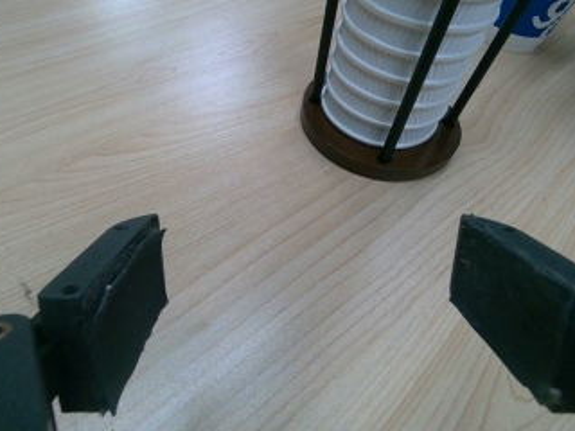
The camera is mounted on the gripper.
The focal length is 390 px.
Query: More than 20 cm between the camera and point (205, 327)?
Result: no
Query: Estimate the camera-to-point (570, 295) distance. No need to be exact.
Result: approx. 7 cm
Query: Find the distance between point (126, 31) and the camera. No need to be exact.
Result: approx. 30 cm
